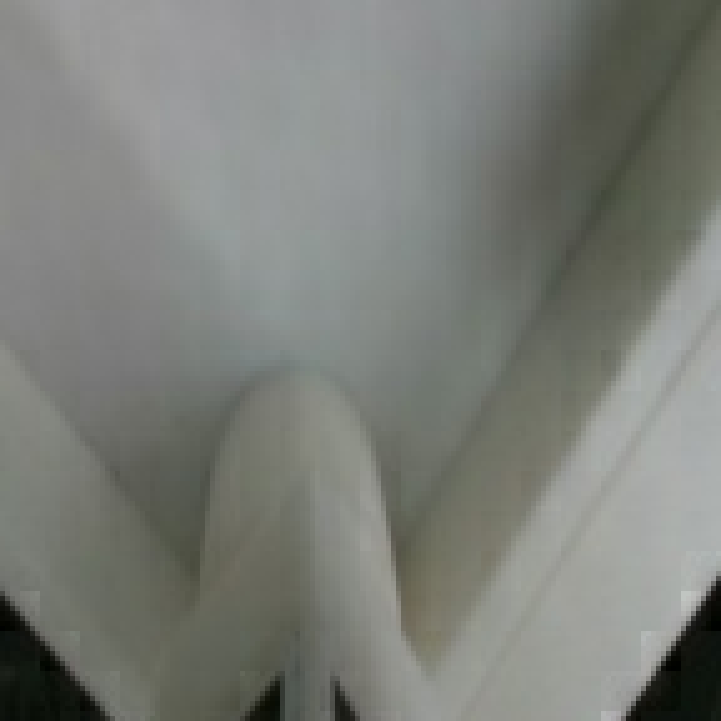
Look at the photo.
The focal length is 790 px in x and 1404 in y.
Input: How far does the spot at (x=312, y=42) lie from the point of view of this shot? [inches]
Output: ~5.2 in
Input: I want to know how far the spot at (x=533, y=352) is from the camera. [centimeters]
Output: ~14.2 cm
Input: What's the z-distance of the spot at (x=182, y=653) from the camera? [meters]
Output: ~0.114 m
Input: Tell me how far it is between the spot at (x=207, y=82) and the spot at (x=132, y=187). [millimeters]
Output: ~17 mm
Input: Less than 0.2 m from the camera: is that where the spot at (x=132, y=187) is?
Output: Yes
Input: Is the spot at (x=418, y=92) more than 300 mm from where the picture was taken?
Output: No
